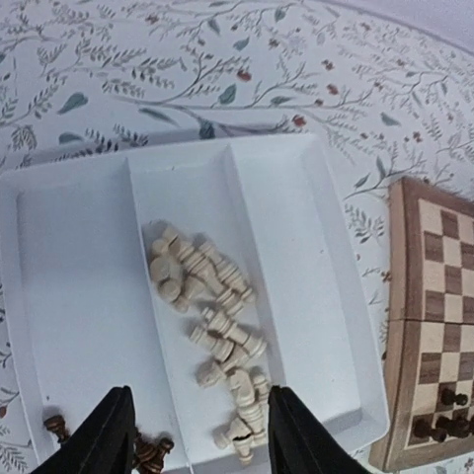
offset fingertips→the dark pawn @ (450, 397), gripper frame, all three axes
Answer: right: 0.235 metres, down: 0.153 metres and forward: 0.080 metres
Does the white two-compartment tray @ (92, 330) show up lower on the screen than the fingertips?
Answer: no
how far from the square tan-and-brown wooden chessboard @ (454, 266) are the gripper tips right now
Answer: 0.319 metres
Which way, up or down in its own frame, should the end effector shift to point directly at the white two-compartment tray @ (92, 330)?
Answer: down
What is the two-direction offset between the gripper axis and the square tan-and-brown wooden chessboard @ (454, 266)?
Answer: right: 0.260 metres and down: 0.063 metres
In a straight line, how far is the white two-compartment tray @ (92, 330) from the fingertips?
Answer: 0.164 metres
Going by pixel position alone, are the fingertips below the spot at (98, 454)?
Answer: no
